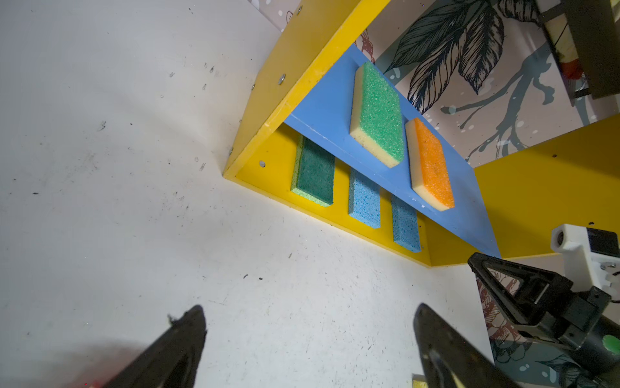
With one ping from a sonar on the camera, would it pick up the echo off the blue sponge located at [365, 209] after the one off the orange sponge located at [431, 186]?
Yes.
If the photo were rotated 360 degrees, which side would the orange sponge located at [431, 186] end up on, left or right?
Right.
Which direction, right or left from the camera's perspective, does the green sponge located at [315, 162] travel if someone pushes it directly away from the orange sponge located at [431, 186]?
Left.
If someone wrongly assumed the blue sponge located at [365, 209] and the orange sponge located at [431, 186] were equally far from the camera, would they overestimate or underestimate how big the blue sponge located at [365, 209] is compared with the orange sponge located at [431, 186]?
Underestimate.
